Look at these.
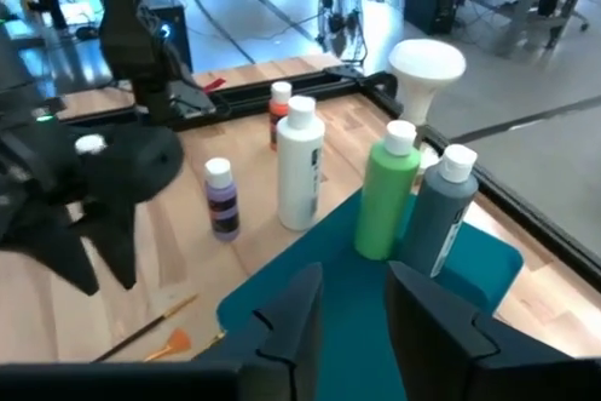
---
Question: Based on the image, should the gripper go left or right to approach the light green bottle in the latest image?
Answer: right

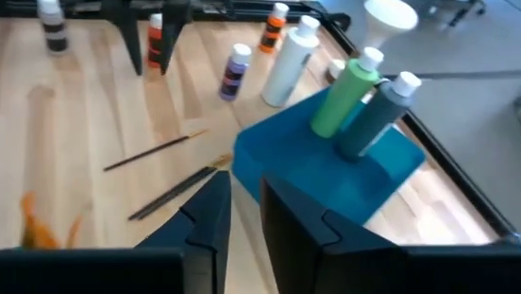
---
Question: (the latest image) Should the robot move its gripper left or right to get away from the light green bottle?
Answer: left

